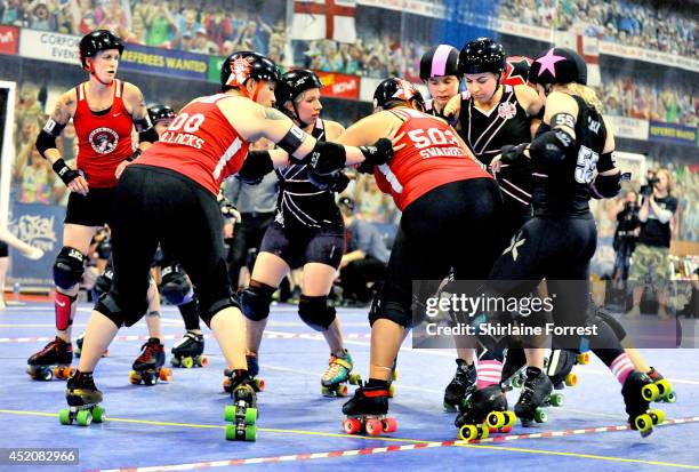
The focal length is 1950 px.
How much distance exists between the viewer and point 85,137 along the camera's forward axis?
10.4 meters

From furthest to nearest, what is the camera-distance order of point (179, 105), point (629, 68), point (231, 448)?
point (629, 68) → point (179, 105) → point (231, 448)

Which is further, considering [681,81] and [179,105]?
[681,81]

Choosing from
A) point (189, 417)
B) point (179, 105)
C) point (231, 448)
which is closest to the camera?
point (231, 448)

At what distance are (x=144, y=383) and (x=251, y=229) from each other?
1009 cm

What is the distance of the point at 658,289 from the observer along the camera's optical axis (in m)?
24.2

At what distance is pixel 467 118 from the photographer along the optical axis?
8.98 metres

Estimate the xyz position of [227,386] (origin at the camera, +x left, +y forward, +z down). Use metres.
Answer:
(0.59, 9.47, 0.73)

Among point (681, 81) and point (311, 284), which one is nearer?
point (311, 284)

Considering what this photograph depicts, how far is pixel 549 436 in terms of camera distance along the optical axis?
7.73 m

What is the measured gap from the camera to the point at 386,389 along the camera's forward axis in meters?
7.55

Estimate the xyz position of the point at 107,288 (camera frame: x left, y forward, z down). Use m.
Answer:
(1.40, 11.34, 0.31)

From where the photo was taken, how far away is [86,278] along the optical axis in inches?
806

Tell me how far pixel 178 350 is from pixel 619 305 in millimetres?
15589

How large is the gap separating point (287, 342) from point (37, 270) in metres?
7.54

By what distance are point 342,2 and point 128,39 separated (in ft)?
14.6

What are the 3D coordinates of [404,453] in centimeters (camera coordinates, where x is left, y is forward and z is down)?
(-19, 680, 76)

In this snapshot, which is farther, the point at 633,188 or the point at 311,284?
the point at 633,188

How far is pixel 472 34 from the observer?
89.0 feet

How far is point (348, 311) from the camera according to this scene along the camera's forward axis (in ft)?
71.8

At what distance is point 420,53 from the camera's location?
29828mm

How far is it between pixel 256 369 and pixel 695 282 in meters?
16.0

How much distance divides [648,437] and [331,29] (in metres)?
19.9
